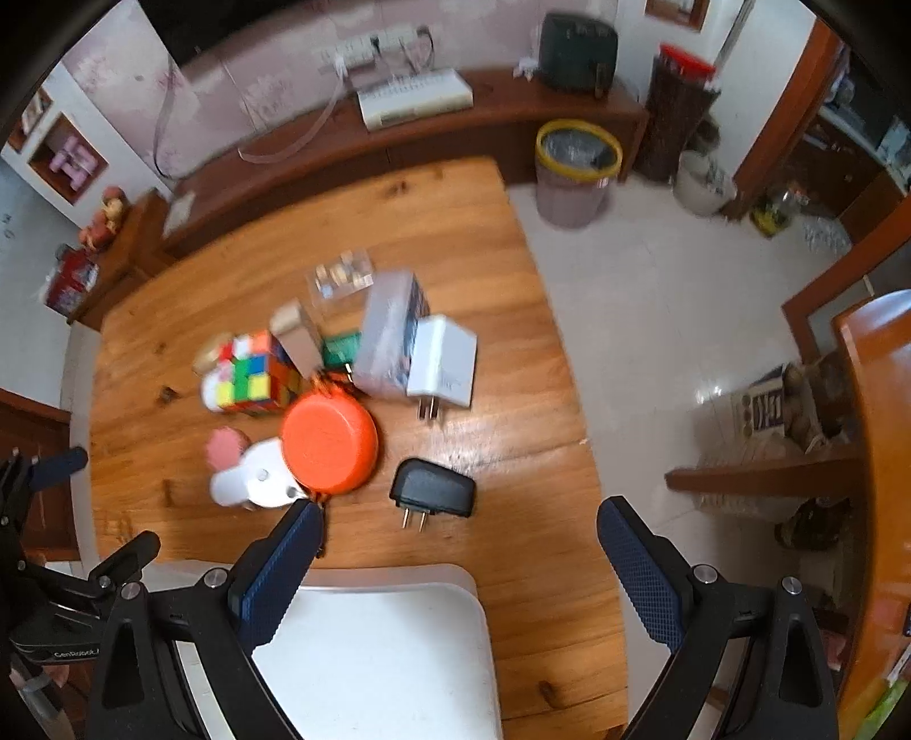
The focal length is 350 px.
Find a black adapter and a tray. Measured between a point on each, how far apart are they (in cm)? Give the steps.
Black adapter: pixel (434, 494), depth: about 23.2 cm
Tray: pixel (388, 649), depth: about 22.7 cm
Gap across the image: about 14.2 cm
Depth gap = 23.2 - 22.7 = 0.5 cm
Straight-line distance = sqrt(gap across the image^2 + depth gap^2) = sqrt(14.2^2 + 0.5^2) = 14.2 cm
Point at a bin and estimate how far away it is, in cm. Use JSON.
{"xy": [577, 171], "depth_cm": 75.2}
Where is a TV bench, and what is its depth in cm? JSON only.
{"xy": [399, 137], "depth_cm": 75.0}
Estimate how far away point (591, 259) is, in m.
0.992
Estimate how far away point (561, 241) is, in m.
1.014
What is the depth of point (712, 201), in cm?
89.7
